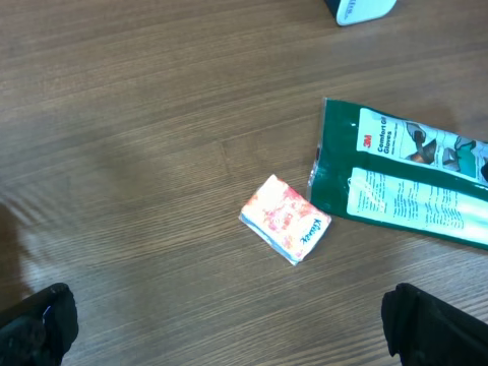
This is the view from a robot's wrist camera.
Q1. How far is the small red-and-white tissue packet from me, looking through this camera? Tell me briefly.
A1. Roughly 313 mm from the viewpoint.

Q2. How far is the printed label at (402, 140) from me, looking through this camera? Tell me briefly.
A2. Roughly 373 mm from the viewpoint.

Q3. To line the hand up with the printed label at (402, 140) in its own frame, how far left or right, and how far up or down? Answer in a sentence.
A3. Go 190 mm to the right and 48 mm down.

